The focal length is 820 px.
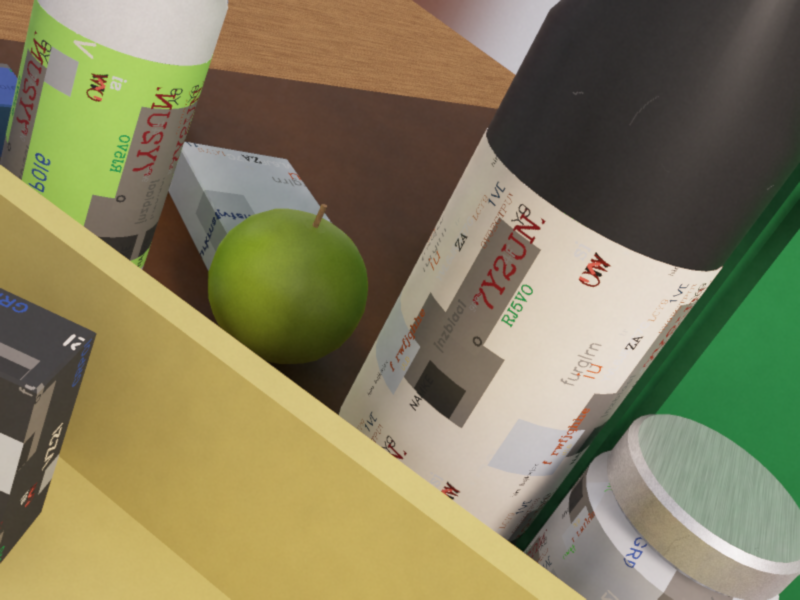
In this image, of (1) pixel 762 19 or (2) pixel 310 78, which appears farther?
(2) pixel 310 78

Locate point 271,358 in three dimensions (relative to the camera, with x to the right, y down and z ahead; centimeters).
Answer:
(-5.3, 2.4, 33.8)

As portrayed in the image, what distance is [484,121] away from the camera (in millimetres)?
810

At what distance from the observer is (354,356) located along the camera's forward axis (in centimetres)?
38.8

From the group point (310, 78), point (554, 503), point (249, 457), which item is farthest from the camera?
point (310, 78)

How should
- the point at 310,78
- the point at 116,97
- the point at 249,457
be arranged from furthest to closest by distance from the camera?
the point at 310,78
the point at 116,97
the point at 249,457

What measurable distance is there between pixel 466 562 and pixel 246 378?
75 millimetres

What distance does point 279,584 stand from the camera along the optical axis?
0.783 feet

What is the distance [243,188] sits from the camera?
1.375 ft

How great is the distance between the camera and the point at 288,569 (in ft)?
0.77

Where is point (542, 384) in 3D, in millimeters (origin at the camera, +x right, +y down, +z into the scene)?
(39, 23, 223)

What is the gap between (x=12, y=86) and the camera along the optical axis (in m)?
0.37

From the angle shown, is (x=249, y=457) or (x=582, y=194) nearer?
(x=582, y=194)

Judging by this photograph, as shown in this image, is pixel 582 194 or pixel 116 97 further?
pixel 116 97

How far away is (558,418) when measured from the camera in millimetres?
231

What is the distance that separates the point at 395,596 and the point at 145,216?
180 millimetres

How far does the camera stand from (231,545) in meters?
0.24

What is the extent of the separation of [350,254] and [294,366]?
0.193 ft

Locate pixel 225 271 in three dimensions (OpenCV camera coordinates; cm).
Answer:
(-6.9, -1.1, 32.8)

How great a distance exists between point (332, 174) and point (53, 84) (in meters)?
0.28

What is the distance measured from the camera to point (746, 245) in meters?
0.25

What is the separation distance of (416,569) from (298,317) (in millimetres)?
132

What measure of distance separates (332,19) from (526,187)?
4.62 meters
